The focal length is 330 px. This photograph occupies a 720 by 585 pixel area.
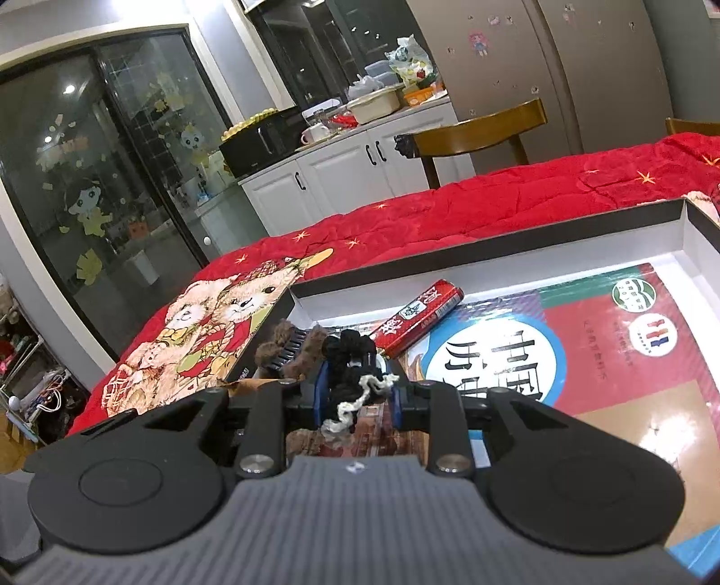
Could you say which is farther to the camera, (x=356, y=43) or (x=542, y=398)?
(x=356, y=43)

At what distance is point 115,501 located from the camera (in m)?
0.036

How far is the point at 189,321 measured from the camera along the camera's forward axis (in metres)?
0.427

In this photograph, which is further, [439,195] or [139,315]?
[139,315]

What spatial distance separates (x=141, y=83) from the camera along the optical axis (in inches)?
56.93

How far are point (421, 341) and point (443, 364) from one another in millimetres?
26

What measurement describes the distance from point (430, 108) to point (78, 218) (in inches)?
68.83

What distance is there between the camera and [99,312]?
48.06 inches

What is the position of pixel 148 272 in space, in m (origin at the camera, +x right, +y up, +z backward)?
(-1.083, 0.072, -1.515)

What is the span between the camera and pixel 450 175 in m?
1.558

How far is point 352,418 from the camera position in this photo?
4.35 inches

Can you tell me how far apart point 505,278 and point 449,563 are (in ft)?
0.658

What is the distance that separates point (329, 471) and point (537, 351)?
5.78 inches

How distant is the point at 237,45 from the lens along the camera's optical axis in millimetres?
1757

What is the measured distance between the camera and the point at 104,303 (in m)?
1.253

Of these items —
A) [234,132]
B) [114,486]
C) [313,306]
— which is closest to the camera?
[114,486]

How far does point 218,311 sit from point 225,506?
15.85 inches

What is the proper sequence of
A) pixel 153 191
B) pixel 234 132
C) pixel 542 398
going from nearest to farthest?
1. pixel 542 398
2. pixel 153 191
3. pixel 234 132

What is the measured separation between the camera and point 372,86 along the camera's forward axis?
150.5 cm

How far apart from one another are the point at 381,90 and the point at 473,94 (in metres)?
0.646

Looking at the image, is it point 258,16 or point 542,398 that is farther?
point 258,16

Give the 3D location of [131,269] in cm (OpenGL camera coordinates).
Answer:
(-113.2, 8.1, -141.7)

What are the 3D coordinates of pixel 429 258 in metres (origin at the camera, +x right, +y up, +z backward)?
(0.051, 0.019, -0.228)
